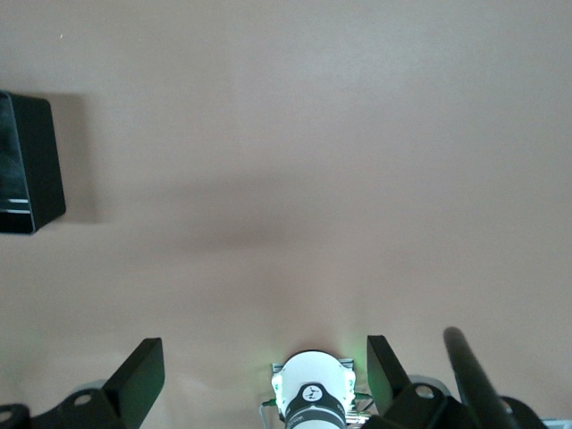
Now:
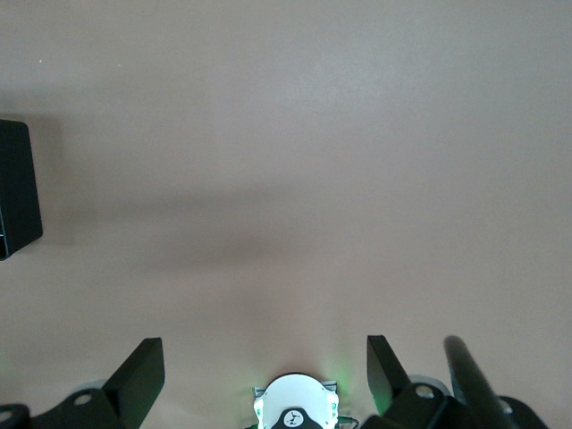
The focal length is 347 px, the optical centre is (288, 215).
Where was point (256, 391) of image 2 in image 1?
[274, 367]
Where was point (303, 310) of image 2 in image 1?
[321, 289]
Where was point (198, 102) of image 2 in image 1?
[220, 79]
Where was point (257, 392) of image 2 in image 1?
[275, 368]
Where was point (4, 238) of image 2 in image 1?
[30, 214]
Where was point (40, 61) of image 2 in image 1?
[61, 36]
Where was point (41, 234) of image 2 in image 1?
[64, 211]
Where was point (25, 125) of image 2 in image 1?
[47, 102]
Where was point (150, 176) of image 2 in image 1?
[171, 154]
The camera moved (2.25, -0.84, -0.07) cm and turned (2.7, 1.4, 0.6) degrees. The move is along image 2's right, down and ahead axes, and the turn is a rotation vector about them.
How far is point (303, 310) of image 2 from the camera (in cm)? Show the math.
In image 1: (321, 289)
Lens distortion: small
Corrected for the turn = (321, 289) rotated by (-2.7, -1.4, -0.6) degrees = (314, 306)
Disparity in x = 314 - 303 = 11 px
Pixels from centre = 314 - 288 = 26 px
Depth = (focal length · move right - pixels from centre · move ahead) / disparity = (347 · 2.25 - 26 · (-0.07)) / 11 = (780.75 - (-1.82)) / 11 = 782.57 / 11 = 71.1 cm
